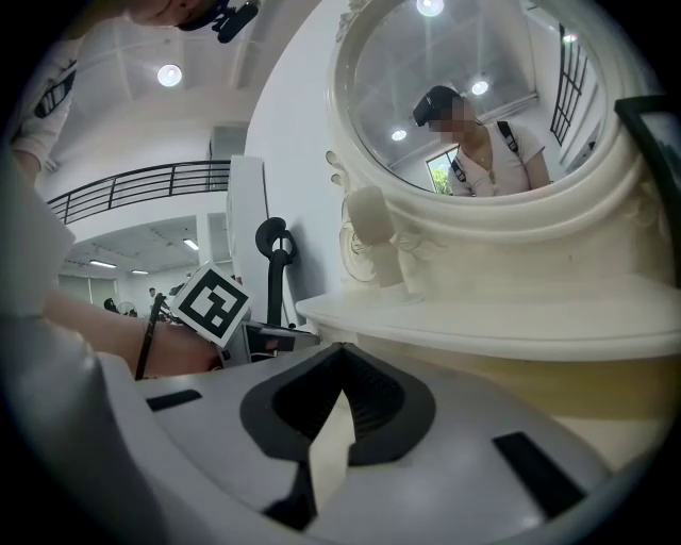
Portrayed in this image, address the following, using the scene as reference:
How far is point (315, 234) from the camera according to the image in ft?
1.829

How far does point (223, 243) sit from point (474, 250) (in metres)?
4.242

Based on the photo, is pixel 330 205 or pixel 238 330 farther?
pixel 330 205

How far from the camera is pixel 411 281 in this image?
243 millimetres

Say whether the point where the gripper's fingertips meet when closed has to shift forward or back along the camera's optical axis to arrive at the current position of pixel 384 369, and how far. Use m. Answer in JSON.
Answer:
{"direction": "back", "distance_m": 0.036}

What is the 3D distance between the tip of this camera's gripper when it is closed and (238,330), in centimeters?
12.2

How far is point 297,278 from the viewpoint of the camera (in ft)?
2.575

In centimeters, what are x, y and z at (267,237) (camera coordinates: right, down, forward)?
(-29.3, -11.4, 58.5)

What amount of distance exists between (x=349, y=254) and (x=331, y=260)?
0.522 ft

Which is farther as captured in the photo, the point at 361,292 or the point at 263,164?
the point at 263,164

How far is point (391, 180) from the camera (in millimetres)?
225

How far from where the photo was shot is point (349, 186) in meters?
0.314

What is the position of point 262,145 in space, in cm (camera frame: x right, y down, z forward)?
(-75.1, -113.3, 119.3)

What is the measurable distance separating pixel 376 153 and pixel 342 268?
0.841 ft

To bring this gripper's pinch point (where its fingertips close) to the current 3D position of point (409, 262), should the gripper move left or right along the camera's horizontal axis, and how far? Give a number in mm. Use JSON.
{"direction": "right", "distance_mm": 110}

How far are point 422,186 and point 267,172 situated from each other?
1233 mm

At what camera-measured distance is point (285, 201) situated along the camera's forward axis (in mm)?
773

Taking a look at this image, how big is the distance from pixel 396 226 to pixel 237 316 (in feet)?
0.797

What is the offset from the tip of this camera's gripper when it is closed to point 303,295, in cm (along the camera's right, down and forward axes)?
(-18.2, 8.2, 64.6)

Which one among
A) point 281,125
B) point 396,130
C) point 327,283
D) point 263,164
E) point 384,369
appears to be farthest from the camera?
point 263,164

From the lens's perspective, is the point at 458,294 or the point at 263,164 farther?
the point at 263,164

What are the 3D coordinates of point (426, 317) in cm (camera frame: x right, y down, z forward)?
(7.8, 4.8, 13.8)

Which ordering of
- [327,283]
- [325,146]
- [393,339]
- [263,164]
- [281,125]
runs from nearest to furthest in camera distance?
[393,339]
[325,146]
[327,283]
[281,125]
[263,164]

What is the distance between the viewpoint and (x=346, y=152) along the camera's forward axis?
0.938 ft

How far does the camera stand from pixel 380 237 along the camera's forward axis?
18.7 centimetres

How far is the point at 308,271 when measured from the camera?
0.666 meters

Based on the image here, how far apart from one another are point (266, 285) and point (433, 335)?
45.26 inches
